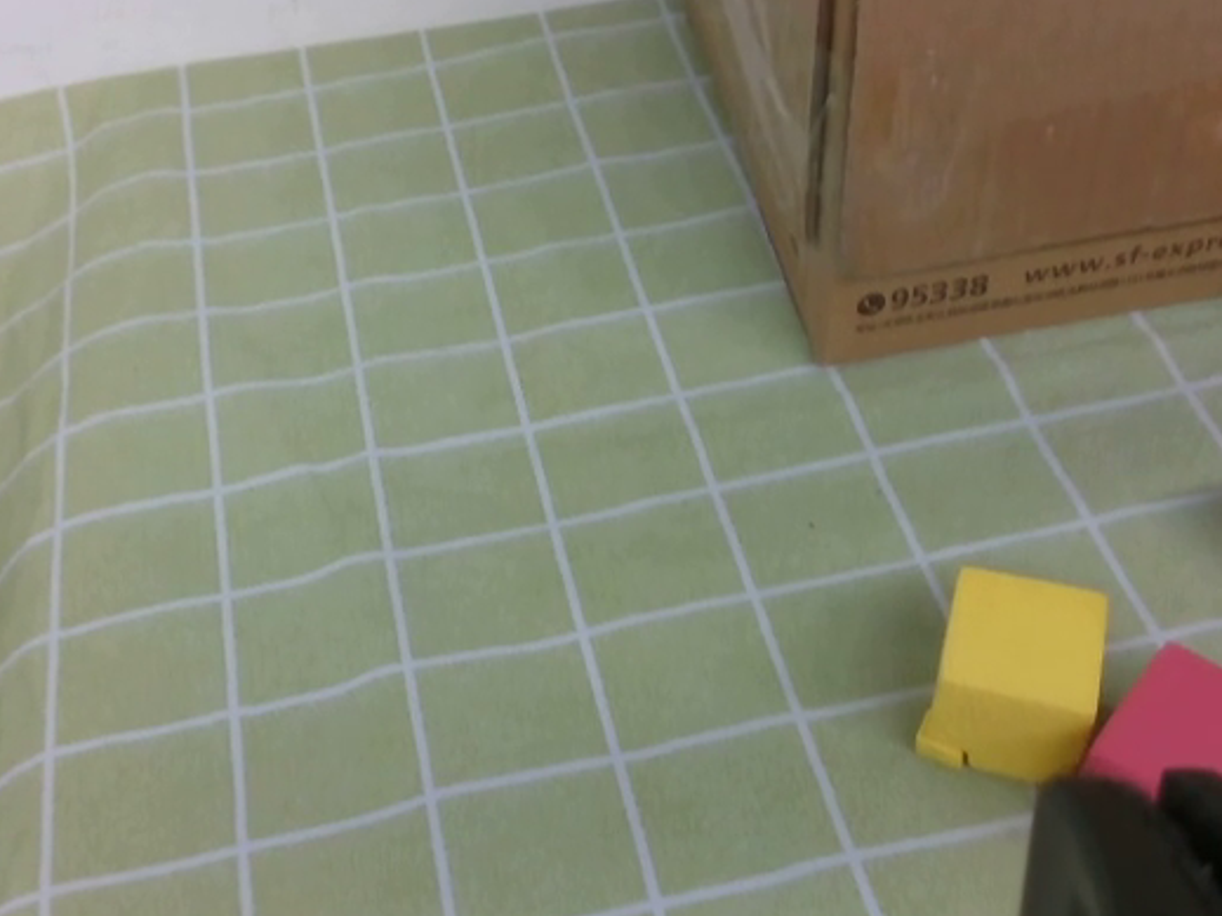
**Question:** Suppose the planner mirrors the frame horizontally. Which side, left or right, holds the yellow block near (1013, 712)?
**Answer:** left

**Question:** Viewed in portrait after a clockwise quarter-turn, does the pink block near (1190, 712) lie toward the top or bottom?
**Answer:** bottom

